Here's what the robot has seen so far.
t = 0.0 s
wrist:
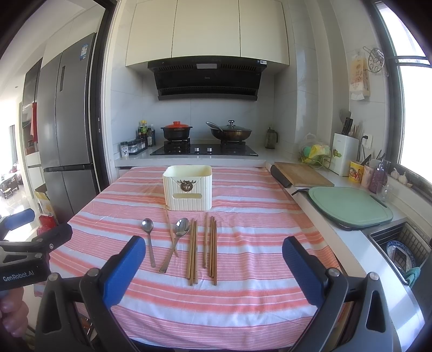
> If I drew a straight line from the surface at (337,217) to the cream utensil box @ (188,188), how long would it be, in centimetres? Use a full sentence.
The surface at (337,217) and the cream utensil box @ (188,188) are 47.5 cm apart.
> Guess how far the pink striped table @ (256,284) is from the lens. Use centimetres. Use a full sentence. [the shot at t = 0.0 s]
From where the picture was taken, the pink striped table @ (256,284) is about 29.1 cm away.
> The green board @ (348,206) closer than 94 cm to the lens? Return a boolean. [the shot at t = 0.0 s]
True
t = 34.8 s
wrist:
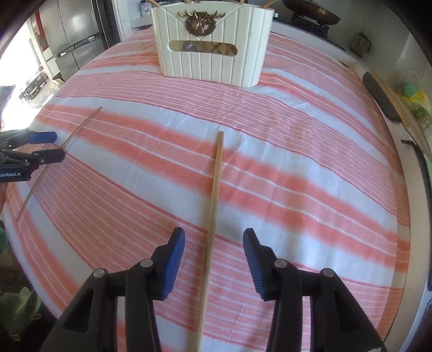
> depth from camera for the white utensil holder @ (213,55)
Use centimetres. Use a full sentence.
The white utensil holder @ (213,55) lies at roughly 16.5 cm from the camera.
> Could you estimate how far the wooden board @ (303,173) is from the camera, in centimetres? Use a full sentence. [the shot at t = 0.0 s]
Looking through the camera, the wooden board @ (303,173) is about 72.1 cm away.
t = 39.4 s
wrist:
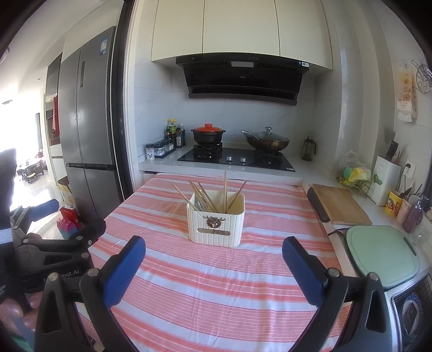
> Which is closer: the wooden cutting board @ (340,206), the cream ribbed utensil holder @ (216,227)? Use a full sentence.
Measured from the camera, the closer of the wooden cutting board @ (340,206) and the cream ribbed utensil holder @ (216,227) is the cream ribbed utensil holder.
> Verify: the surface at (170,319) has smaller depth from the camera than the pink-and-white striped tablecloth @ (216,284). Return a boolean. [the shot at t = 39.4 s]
True
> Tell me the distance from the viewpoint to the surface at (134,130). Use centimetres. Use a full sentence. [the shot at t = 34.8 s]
Seen from the camera, the surface at (134,130) lies at a depth of 17.0 cm.
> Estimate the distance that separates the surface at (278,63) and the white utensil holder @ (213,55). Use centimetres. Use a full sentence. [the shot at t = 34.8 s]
The surface at (278,63) and the white utensil holder @ (213,55) are 17.4 cm apart.
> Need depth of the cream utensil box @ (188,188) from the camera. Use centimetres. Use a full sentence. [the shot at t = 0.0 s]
The range from the camera to the cream utensil box @ (188,188) is 52.6 cm.
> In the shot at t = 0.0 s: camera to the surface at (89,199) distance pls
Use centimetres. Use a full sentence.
The camera is separated from the surface at (89,199) by 106.5 cm.
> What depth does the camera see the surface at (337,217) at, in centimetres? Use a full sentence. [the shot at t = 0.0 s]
From the lens, the surface at (337,217) is about 37.7 cm away.
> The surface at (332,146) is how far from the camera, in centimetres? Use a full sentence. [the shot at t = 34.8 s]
Relative to the camera, the surface at (332,146) sits at a depth of 16.9 cm.
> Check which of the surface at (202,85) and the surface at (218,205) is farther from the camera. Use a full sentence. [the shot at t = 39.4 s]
Of the surface at (202,85) and the surface at (218,205), the more distant from the viewpoint is the surface at (202,85).
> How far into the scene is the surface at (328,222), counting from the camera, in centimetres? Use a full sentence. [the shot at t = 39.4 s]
The camera is separated from the surface at (328,222) by 49.5 cm.
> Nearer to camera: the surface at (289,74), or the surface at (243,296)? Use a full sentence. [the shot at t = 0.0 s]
Comparing how far the surface at (289,74) and the surface at (243,296) are from the camera, the nearer is the surface at (243,296).
